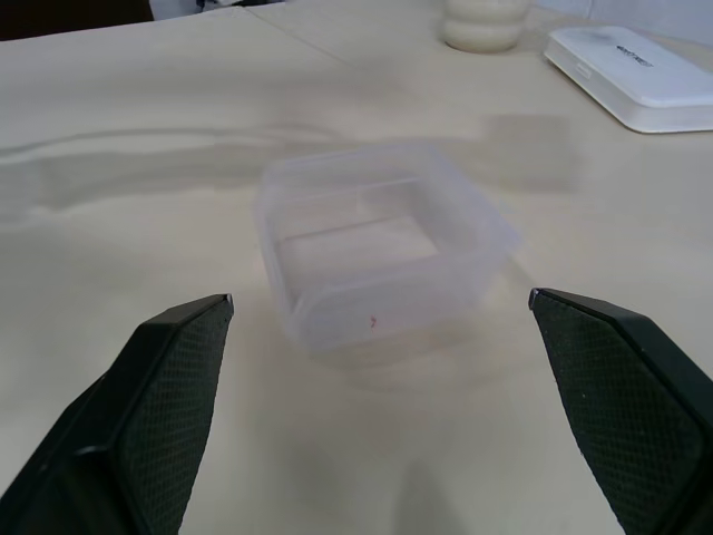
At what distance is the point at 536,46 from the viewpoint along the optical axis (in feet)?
1.618

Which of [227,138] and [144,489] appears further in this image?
[227,138]

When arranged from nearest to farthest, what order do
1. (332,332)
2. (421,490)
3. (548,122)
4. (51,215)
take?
(421,490) < (332,332) < (51,215) < (548,122)

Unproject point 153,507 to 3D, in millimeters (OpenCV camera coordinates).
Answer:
(-28, 34, 62)

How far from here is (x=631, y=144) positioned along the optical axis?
1.069 feet

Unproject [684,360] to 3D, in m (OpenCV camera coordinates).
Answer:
(0.050, 0.014, 0.065)

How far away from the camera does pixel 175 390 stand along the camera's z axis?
7.0cm

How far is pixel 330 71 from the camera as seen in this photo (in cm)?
44.1

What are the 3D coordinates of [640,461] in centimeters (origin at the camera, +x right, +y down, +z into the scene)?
(4.4, 3.0, 6.6)

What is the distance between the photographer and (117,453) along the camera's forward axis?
55 mm

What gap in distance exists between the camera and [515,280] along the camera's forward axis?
21.5 centimetres

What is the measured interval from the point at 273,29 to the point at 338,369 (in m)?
0.512

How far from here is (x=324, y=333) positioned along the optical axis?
0.627ft

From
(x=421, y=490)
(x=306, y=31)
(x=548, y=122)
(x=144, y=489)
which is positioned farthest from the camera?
(x=306, y=31)

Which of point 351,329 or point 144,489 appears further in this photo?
point 351,329

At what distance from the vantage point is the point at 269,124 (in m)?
0.353

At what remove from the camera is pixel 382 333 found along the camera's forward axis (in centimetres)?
19.3

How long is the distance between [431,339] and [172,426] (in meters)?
0.137

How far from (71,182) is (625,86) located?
1.384 ft

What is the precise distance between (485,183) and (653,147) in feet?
0.482

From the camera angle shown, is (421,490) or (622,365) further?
(421,490)

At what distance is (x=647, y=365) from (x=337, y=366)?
12.8cm

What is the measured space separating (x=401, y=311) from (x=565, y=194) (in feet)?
0.492
